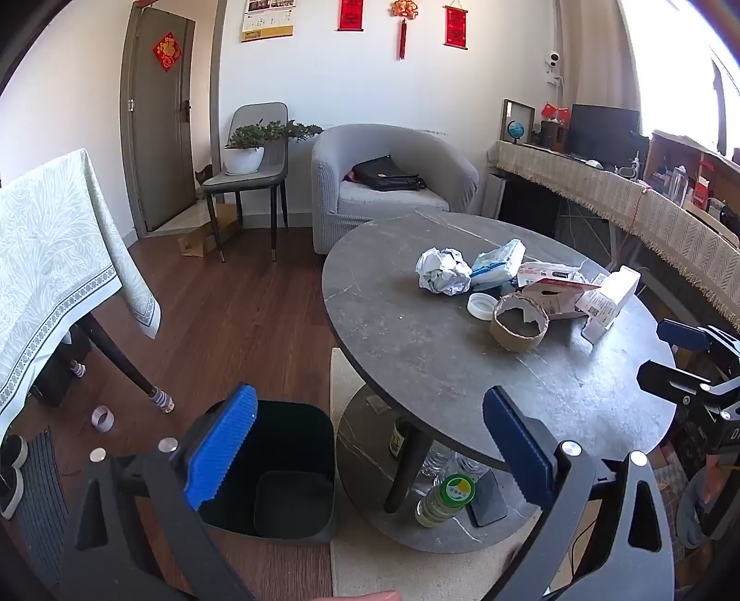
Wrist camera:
Question: For this image, determine the depth of the white lid @ (481, 305). I need it in centimeters.
Answer: It's 25.5 cm away.

Question: Is it more than 8 cm from the camera to the white box @ (611, 296)?
Answer: yes

Question: Out of the open cardboard box @ (558, 296) and the black bin @ (278, 472), which one is the farther away?
Answer: My answer is the black bin.

Question: Compute the norm of the vector from the crumpled paper ball @ (442, 271) to the open cardboard box @ (558, 296). I need it in centimeters.
Answer: Estimated: 11.9 cm.

Question: does the crumpled paper ball @ (442, 271) sit further than 30 cm away from the lens
Answer: no

